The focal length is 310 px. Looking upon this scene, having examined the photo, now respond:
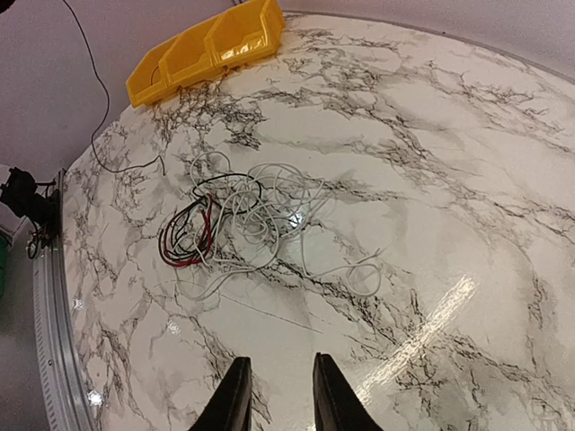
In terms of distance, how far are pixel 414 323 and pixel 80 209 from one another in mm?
622

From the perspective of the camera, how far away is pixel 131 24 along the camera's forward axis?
2.215 ft

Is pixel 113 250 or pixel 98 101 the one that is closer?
pixel 113 250

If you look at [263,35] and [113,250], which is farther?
[263,35]

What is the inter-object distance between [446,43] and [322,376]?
0.460m

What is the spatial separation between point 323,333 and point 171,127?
459mm

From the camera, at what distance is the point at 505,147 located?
0.802 ft

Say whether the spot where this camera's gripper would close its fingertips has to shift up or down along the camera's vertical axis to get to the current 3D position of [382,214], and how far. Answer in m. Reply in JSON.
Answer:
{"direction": "up", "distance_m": 0.051}

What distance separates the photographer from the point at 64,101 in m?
0.675

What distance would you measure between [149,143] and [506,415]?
2.073ft

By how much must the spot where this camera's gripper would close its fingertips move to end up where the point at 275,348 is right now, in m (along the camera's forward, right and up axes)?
(0.151, -0.005, -0.063)

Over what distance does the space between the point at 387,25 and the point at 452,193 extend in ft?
1.149

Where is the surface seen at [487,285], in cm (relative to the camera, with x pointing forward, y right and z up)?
(19.7, 15.9, -5.5)

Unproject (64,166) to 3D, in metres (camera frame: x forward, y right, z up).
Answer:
(0.764, -0.644, 0.140)

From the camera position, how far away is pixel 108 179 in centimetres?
55.1

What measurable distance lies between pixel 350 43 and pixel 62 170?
828 mm

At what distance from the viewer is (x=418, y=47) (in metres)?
0.374

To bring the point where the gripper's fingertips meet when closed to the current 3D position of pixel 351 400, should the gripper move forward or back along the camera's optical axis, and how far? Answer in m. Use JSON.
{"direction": "back", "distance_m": 0.027}

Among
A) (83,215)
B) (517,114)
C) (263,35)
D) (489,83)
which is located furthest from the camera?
(83,215)

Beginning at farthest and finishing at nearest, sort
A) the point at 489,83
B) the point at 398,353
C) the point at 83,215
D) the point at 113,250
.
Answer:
the point at 83,215 → the point at 113,250 → the point at 489,83 → the point at 398,353

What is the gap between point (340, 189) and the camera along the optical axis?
11.94 inches

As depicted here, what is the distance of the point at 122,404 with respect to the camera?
0.271 meters

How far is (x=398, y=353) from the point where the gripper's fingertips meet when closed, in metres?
0.149

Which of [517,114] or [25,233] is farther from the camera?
[25,233]

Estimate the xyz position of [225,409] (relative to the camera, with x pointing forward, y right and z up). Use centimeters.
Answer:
(6.3, -1.3, -4.7)

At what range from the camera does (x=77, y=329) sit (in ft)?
1.198

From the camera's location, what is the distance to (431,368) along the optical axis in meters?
0.186
